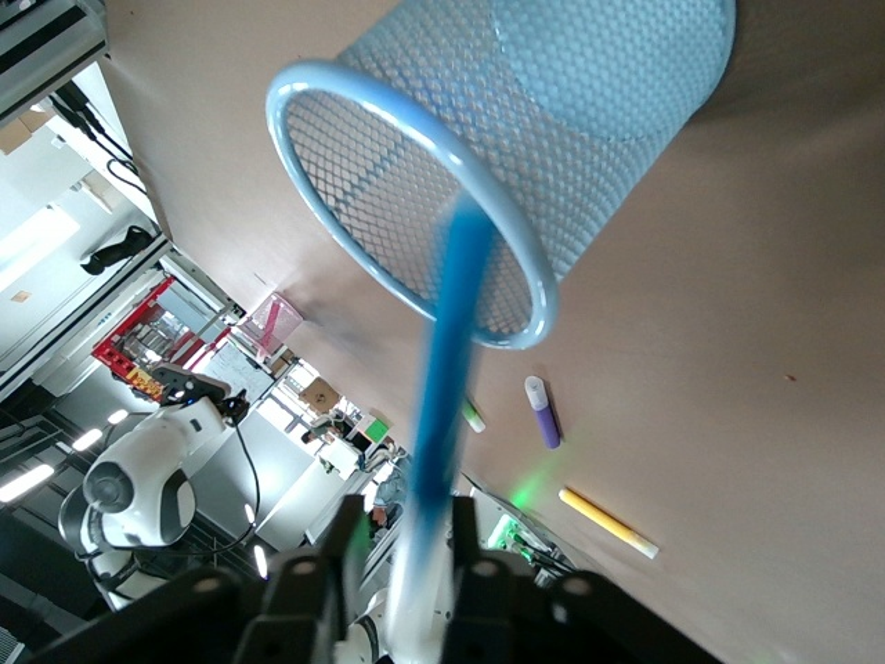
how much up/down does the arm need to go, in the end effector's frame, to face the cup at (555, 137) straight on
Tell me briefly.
Moving 0.106 metres up aligns it.

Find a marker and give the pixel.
(450, 360)

